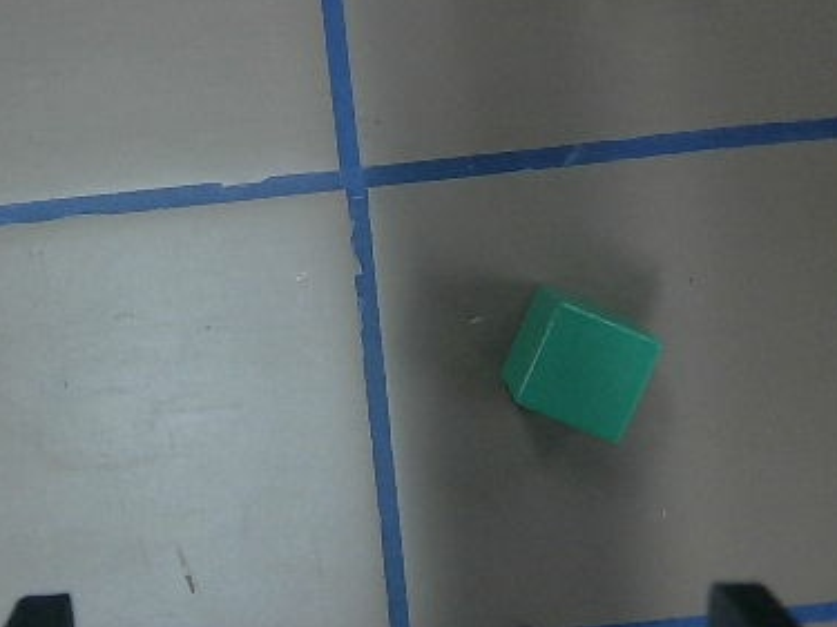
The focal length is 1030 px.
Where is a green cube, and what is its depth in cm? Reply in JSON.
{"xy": [579, 367], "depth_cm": 44.7}
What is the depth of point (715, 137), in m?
0.484
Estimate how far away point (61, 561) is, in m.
0.522
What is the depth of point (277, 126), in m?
0.491
